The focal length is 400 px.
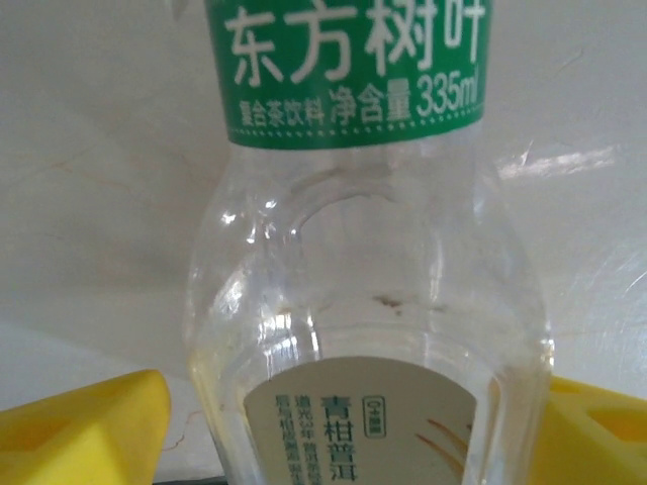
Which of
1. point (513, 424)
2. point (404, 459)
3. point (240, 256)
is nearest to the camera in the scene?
point (404, 459)

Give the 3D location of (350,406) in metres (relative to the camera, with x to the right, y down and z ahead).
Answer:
(0.004, 0.025, 0.060)

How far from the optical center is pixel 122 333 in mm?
124

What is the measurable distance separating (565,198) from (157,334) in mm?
124

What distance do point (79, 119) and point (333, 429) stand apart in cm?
8.7

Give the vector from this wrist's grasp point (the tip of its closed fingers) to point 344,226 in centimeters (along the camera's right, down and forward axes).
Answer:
(0.4, -3.9, 0.7)

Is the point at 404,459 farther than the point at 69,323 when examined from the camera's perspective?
No

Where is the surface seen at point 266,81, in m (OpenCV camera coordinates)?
(-0.012, -0.032, 0.080)

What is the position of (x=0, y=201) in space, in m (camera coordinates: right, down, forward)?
(-0.083, -0.010, 0.101)

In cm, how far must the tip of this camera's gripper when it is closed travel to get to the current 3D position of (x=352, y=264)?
3.1

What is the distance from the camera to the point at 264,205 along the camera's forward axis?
10.1 centimetres

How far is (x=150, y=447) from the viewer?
0.086 meters

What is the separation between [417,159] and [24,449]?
0.308 feet

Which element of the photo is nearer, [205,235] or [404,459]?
[404,459]

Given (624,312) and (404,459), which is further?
(624,312)

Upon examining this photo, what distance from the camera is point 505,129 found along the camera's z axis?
0.304ft

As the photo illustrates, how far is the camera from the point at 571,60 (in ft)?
0.279

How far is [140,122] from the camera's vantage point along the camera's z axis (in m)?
0.091

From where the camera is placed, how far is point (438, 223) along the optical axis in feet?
0.338

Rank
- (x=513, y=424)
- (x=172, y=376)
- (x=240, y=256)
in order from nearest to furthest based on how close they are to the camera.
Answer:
(x=513, y=424)
(x=240, y=256)
(x=172, y=376)

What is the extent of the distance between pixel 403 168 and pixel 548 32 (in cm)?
4.1

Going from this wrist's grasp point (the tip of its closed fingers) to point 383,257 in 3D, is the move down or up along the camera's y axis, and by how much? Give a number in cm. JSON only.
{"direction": "up", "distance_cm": 3.1}

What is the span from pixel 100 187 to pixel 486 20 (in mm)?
97

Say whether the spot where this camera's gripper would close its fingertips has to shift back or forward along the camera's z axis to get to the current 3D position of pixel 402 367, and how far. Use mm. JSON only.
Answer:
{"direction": "back", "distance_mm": 35}

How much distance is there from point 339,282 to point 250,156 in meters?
0.038

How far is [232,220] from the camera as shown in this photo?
0.339 feet

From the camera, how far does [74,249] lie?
0.356ft
